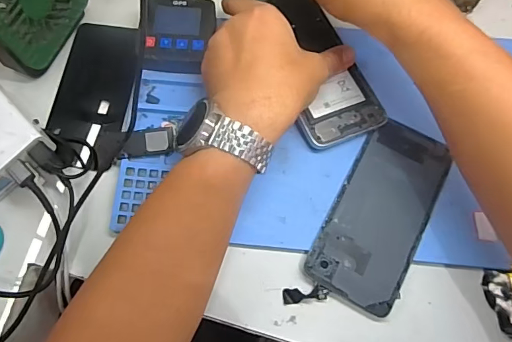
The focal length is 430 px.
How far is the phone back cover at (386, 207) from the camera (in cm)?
36.5
